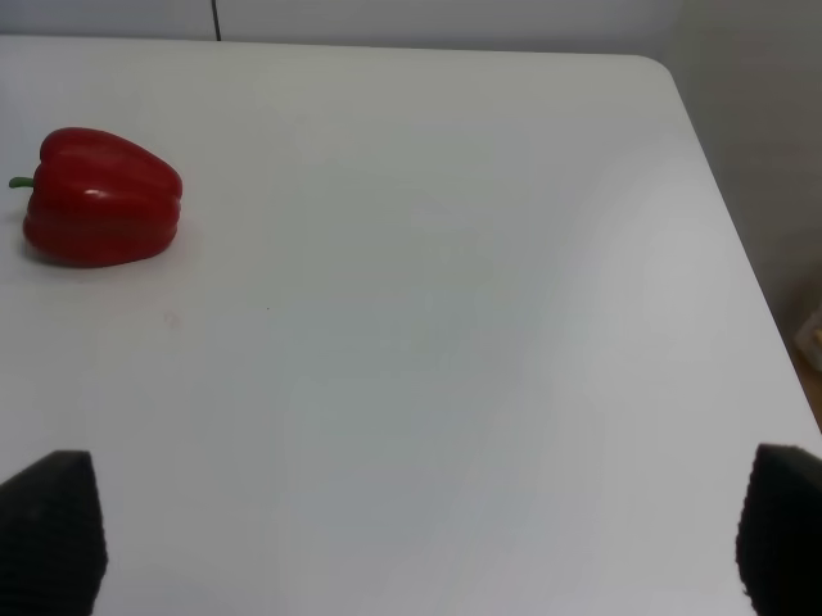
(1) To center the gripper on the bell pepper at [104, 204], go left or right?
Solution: left
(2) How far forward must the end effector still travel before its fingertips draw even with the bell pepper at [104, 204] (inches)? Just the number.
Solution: 13.7
